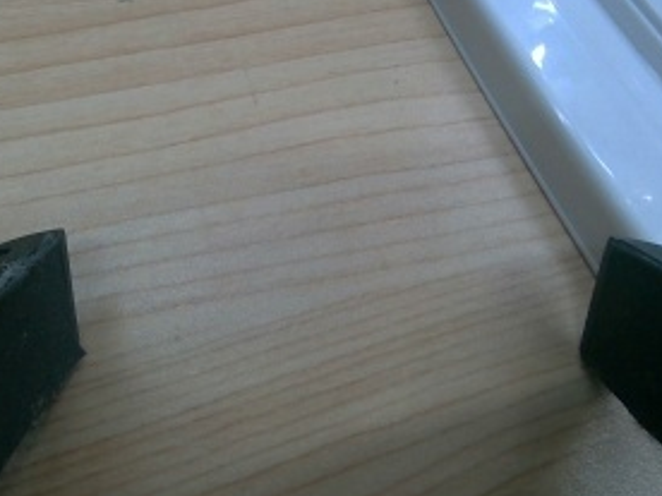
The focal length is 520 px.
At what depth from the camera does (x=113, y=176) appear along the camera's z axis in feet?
0.355

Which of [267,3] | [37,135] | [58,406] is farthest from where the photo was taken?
[267,3]

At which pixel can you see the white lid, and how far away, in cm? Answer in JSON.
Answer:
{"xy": [612, 101], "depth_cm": 12.2}

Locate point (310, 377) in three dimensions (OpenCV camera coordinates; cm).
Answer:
(-0.4, 2.4, 9.6)

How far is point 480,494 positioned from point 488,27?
0.102 metres

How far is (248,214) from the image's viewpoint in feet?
0.354

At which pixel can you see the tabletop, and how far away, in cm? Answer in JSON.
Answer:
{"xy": [193, 128], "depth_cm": 11.5}

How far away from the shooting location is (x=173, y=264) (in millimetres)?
102

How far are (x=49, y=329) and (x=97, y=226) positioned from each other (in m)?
0.035

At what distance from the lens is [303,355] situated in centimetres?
9.8

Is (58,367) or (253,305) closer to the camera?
(58,367)

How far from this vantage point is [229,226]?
4.19 inches

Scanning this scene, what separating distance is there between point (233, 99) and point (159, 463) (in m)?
0.079

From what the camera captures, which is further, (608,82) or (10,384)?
(608,82)

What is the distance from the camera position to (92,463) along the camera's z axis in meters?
0.087

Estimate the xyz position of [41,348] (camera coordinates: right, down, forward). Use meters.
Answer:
(-0.042, 0.015, 0.071)

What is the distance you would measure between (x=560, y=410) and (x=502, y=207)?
0.041 m

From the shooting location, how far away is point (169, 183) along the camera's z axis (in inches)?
4.29

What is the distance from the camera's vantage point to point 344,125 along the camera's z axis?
119 millimetres
